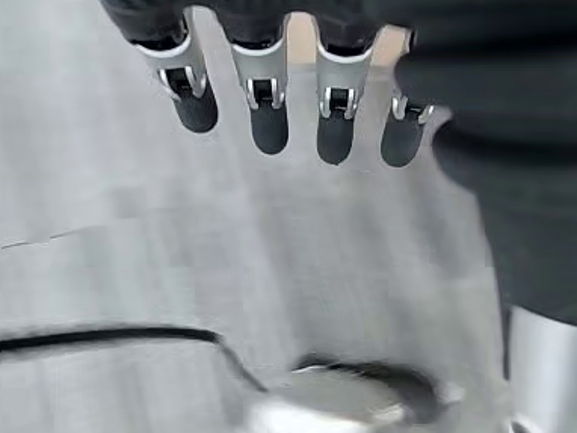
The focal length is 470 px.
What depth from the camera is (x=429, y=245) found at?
0.614 metres

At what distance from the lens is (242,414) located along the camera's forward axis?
0.558 metres

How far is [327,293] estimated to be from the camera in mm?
599

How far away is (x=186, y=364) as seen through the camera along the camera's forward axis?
57.8 centimetres

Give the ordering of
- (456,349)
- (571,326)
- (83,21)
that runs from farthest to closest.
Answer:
(83,21) > (456,349) > (571,326)

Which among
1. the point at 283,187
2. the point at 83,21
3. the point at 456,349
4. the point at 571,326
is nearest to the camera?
the point at 571,326

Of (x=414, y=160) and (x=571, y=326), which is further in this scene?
(x=414, y=160)

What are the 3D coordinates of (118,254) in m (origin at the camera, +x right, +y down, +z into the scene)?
(-0.220, 0.050, 0.619)

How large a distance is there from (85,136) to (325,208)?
1.114 ft

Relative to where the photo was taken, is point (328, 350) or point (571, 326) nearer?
point (571, 326)

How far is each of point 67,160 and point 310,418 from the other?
21.03 inches

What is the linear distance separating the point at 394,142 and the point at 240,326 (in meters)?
0.453

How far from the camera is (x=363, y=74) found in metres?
0.166

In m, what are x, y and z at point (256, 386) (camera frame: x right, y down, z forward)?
(-0.040, 0.212, 0.568)

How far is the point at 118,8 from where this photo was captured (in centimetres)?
10.5

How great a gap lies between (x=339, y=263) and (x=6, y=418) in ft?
1.483

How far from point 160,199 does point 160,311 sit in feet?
0.488

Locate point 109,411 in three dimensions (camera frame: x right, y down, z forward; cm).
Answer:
(-21.9, 23.9, 56.4)

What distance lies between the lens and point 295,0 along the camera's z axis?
3.41 inches

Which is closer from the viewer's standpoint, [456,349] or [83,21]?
[456,349]

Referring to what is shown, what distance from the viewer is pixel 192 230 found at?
62.6 centimetres

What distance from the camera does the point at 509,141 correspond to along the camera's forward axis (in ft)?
0.203

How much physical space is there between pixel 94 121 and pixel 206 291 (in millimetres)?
283
